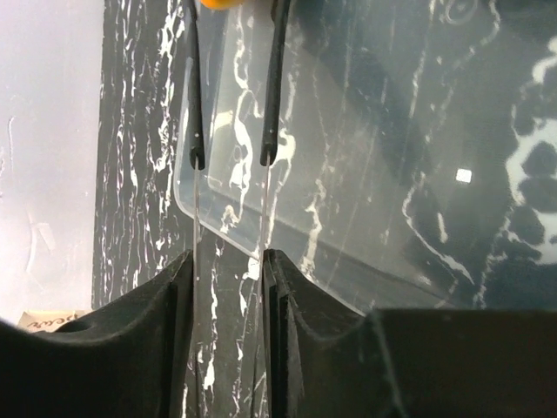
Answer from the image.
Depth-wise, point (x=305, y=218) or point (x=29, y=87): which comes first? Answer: Point (x=305, y=218)
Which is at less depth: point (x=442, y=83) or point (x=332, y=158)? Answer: Point (x=442, y=83)
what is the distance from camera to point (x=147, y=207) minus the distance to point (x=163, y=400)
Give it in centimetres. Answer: 29.5 cm
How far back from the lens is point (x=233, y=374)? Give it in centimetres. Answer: 25.8 cm
